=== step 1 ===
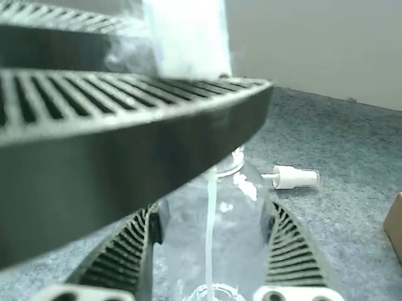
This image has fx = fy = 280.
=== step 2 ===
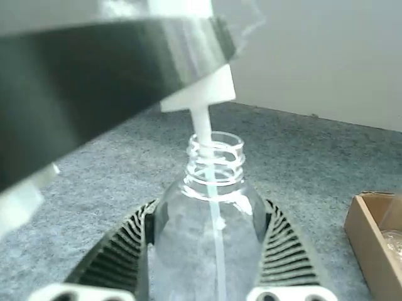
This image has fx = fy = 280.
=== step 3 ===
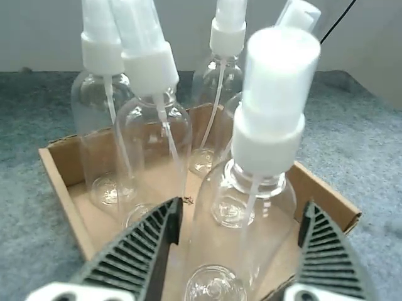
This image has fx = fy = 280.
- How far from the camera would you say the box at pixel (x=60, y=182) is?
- 16.8 centimeters.
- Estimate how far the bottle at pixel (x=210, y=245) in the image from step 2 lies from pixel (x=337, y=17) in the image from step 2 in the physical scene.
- 37.3 centimeters.
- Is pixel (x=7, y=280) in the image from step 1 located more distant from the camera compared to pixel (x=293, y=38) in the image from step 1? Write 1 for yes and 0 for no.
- 0
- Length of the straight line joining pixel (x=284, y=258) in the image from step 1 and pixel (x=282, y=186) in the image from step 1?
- 19.3 centimeters.
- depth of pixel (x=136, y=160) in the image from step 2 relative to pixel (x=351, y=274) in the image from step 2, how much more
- 11.9 centimeters.
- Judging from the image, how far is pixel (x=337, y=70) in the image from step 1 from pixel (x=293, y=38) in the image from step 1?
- 7.9 centimeters.
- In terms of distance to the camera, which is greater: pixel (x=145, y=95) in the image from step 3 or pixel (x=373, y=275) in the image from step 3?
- Pixel (x=373, y=275) in the image from step 3.
